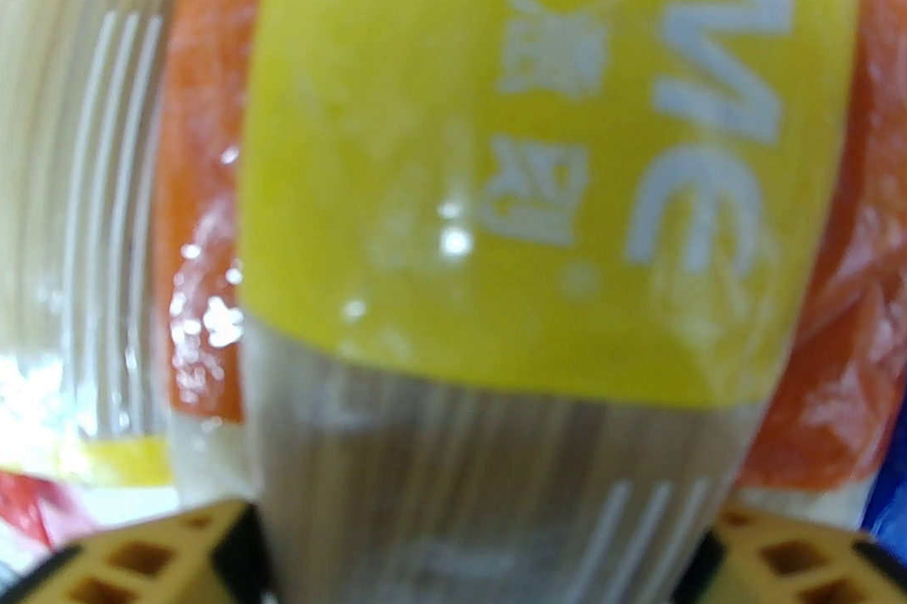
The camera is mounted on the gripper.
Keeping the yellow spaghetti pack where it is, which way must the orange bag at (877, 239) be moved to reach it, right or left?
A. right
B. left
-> B
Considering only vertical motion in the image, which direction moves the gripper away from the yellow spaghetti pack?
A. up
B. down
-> B
